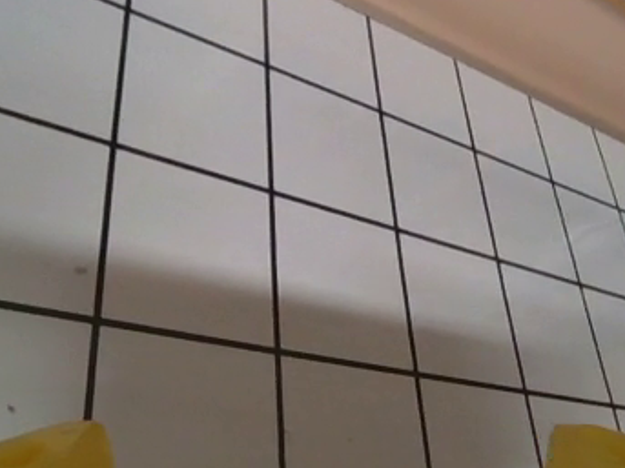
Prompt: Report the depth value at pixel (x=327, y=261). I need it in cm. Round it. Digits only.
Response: 44

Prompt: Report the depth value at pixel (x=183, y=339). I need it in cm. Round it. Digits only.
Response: 36

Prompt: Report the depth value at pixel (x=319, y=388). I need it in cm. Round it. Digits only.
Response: 40

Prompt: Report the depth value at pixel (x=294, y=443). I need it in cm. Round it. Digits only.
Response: 37

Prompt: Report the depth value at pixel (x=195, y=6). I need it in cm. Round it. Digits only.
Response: 47

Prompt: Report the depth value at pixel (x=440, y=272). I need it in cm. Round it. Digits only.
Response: 50

